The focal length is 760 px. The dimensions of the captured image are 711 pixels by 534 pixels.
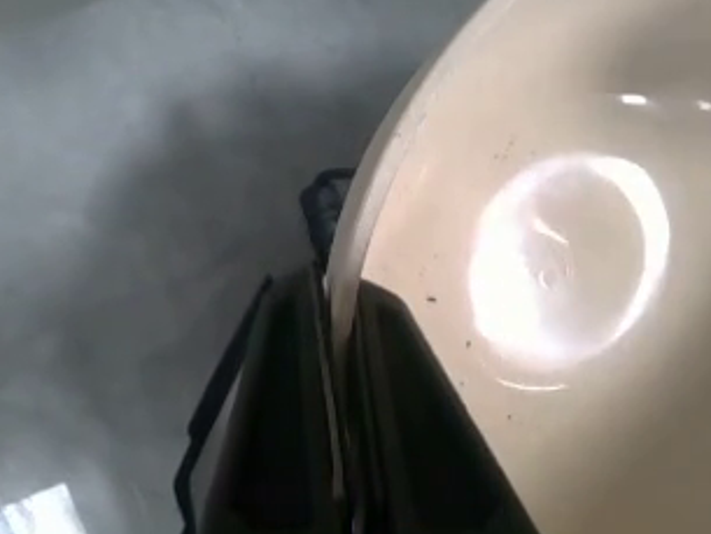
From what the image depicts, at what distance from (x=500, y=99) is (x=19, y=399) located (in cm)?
66.7

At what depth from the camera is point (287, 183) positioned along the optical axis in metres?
0.67

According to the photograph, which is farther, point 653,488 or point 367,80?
point 367,80

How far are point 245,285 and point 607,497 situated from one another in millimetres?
550

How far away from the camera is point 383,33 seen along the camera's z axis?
0.65 metres

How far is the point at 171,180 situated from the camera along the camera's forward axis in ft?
2.15

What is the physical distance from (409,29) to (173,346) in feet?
1.14

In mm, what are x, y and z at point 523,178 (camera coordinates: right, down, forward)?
(34, -18, 163)

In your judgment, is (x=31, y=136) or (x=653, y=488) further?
(x=31, y=136)

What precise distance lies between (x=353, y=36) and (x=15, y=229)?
0.33m

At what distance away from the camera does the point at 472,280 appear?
0.16 m

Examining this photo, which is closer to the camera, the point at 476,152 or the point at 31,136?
the point at 476,152

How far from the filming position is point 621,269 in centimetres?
17.5

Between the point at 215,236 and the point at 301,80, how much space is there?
0.15 meters

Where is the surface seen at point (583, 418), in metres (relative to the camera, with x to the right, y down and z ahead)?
(0.051, 0.034, 0.175)

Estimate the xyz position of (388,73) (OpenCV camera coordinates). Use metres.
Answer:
(0.025, -0.162, 0.660)

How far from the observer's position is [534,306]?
0.17 meters

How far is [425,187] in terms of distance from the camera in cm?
14.7

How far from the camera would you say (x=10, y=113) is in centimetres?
61.3

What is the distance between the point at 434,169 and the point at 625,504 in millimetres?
87

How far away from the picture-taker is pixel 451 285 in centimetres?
15.8
